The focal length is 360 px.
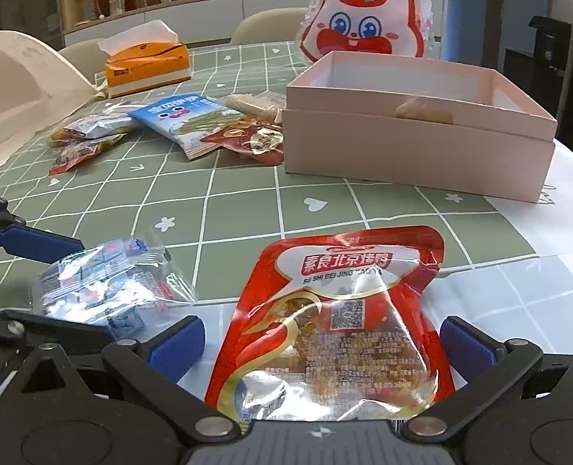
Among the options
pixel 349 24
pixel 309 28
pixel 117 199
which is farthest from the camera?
pixel 309 28

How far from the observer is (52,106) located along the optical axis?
21.78 inches

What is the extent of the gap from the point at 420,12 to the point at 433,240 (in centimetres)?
45.8

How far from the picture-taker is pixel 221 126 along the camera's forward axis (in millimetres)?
343

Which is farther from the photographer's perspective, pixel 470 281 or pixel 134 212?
pixel 134 212

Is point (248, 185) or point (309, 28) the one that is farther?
point (309, 28)

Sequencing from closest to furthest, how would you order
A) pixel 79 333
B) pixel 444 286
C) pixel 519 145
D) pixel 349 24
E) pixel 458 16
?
pixel 79 333 < pixel 444 286 < pixel 519 145 < pixel 349 24 < pixel 458 16

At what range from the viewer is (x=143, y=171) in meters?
0.304

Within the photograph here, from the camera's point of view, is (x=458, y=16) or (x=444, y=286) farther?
(x=458, y=16)

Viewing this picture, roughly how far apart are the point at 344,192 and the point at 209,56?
1.971 feet

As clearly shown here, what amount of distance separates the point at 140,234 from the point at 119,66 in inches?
18.91

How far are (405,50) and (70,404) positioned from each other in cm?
55.6

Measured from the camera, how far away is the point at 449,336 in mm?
113

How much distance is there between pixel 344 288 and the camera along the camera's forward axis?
0.140 m

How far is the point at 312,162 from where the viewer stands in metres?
0.268

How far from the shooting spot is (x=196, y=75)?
64.8 cm

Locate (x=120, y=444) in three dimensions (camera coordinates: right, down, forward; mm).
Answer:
(-29, 35, 48)

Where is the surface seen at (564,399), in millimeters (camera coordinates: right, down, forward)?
(53, 33, 49)

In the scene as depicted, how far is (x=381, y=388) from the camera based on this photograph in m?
0.109

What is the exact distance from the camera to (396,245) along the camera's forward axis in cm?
15.6

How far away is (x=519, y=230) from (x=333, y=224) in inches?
4.92

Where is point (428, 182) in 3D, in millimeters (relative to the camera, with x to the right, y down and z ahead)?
(103, -37, 249)
